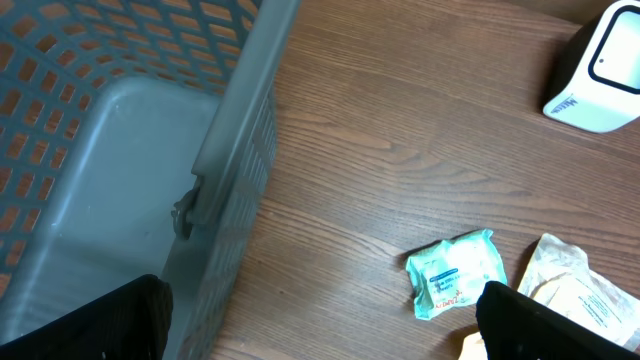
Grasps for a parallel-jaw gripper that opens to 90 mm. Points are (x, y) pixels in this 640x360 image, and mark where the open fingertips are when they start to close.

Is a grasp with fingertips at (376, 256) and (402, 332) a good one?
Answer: No

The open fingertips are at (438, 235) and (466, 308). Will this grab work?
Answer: Yes

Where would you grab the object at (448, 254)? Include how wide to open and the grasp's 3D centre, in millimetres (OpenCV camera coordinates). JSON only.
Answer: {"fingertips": [[439, 234], [462, 310]], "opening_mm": 90, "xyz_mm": [152, 107, 381]}

